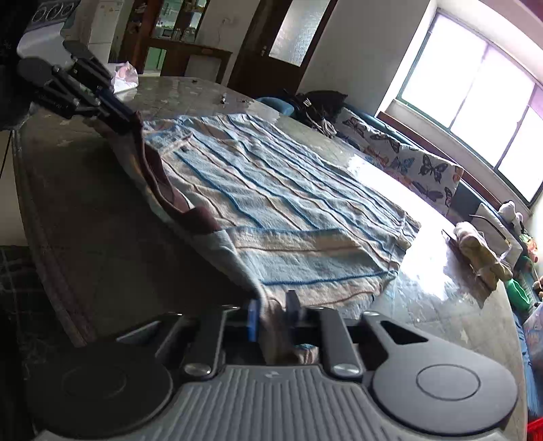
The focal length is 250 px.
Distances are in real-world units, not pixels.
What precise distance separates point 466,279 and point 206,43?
3.347 meters

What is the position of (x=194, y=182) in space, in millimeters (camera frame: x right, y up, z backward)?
(-83, 58, -264)

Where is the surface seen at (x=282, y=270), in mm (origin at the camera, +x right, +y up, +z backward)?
(9, -29, -207)

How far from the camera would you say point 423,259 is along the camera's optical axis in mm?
335

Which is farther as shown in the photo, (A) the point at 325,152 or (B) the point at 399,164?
(B) the point at 399,164

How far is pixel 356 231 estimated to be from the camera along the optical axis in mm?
308

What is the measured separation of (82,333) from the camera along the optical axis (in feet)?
0.376

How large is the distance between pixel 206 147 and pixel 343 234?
23.2 centimetres

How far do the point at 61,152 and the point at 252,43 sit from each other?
285.9 centimetres

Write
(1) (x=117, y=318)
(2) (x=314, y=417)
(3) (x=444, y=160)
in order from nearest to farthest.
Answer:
1. (2) (x=314, y=417)
2. (1) (x=117, y=318)
3. (3) (x=444, y=160)

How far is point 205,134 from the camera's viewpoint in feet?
1.292

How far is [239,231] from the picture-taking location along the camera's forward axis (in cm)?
21.8

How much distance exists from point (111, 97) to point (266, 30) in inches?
116.89

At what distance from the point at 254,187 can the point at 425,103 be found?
286.0 centimetres

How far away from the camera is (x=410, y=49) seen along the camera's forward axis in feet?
5.107

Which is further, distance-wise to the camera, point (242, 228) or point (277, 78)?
point (277, 78)

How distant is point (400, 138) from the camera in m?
1.749

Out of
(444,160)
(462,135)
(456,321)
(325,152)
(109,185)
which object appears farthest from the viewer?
(462,135)

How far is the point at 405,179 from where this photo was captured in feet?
5.545

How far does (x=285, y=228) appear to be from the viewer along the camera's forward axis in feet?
0.847

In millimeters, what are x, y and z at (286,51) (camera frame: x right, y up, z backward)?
(179, 2101, -2342)

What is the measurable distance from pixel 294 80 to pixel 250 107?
6.628ft
